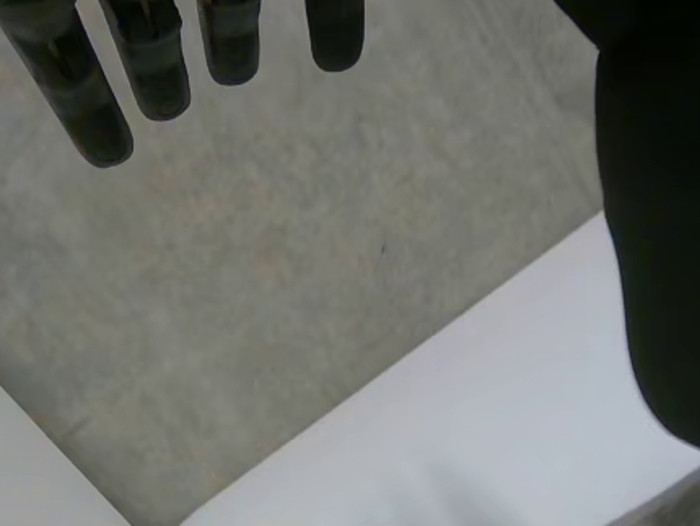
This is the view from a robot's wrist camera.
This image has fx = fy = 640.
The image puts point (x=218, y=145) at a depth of 23.1 in.
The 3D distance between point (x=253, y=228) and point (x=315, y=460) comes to 8.6 in.
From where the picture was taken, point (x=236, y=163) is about 23.3 in away.
